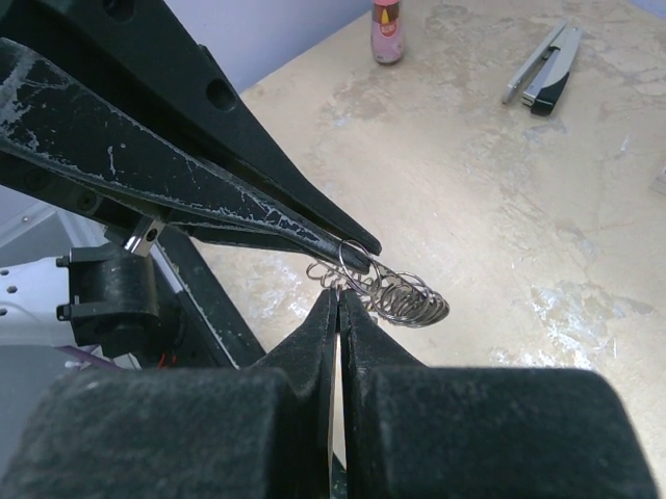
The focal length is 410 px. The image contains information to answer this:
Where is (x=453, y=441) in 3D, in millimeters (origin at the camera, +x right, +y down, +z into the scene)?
(9, 14, 31)

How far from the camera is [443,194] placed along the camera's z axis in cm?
49.6

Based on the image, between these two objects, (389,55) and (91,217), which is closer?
(91,217)

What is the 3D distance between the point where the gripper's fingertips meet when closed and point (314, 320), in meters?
0.041

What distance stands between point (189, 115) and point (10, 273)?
0.996ft

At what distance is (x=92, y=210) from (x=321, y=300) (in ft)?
0.255

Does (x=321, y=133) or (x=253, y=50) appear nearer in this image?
(x=321, y=133)

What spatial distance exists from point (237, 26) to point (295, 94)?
0.120 meters

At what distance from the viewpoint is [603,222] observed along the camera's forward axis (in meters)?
0.453

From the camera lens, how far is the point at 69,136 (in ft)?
0.308

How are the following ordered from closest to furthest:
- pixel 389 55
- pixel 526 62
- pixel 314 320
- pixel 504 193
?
1. pixel 314 320
2. pixel 504 193
3. pixel 526 62
4. pixel 389 55

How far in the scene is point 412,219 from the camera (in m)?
0.488

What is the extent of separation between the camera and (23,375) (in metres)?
0.466

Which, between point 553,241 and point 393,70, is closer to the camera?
point 553,241

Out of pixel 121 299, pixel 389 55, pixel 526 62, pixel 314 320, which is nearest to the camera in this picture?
pixel 314 320

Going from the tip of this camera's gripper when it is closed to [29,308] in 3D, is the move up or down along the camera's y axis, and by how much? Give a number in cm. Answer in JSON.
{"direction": "down", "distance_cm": 2.5}

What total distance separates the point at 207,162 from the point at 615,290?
44.7 cm

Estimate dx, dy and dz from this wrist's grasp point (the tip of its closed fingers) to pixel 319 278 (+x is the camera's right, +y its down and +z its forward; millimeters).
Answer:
(-21, 10, 311)

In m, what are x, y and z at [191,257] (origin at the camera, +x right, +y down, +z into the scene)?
(-0.186, 0.003, 0.513)

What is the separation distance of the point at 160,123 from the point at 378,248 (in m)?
0.086

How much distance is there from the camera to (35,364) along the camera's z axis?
469 mm

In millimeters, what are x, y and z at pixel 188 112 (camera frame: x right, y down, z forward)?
(-42, -39, 112)

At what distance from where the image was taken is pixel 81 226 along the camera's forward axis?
0.539 meters

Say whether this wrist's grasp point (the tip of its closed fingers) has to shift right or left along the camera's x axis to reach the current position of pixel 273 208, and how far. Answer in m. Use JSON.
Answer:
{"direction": "left", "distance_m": 0.020}

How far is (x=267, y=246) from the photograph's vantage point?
0.168 metres

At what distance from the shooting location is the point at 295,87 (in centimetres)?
60.7
